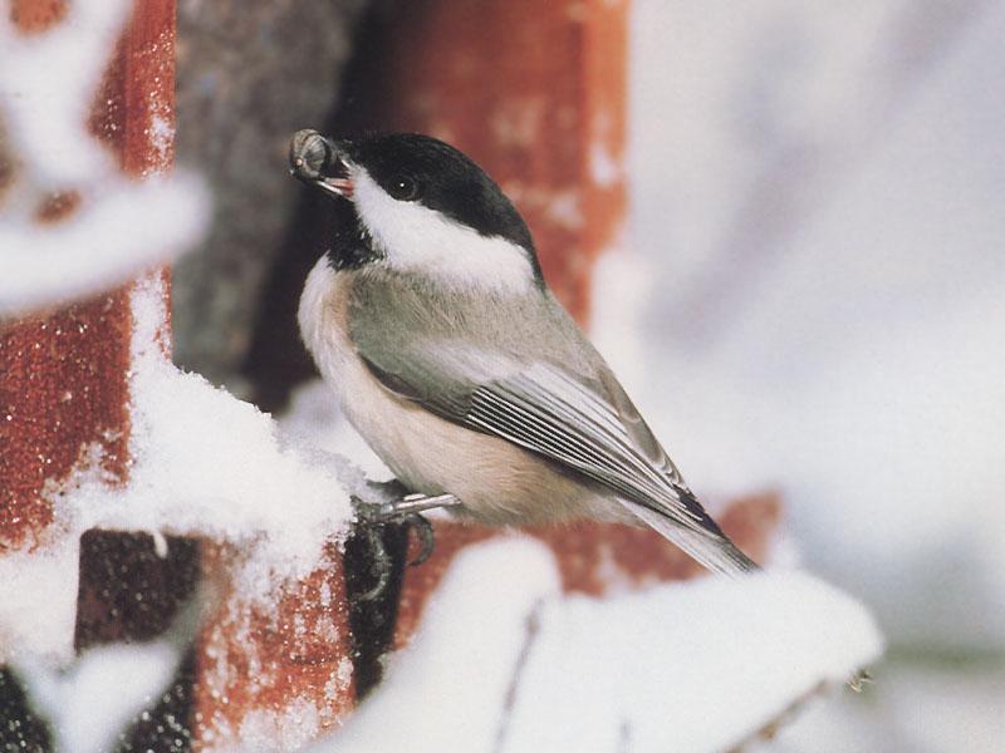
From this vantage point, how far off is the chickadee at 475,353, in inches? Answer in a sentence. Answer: Looking through the camera, the chickadee at 475,353 is about 15.7 inches away.
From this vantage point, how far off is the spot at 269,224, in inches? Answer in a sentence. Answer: Looking through the camera, the spot at 269,224 is about 19.2 inches away.
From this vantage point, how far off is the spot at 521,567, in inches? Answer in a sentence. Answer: Looking through the camera, the spot at 521,567 is about 16.0 inches away.
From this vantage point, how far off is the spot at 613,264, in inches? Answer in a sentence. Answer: Looking through the camera, the spot at 613,264 is about 16.0 inches away.
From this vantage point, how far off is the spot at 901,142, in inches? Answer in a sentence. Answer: Looking through the camera, the spot at 901,142 is about 15.3 inches away.
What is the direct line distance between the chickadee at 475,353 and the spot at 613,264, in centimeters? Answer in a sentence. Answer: A straight line from the chickadee at 475,353 to the spot at 613,264 would be 3.4 centimeters long.
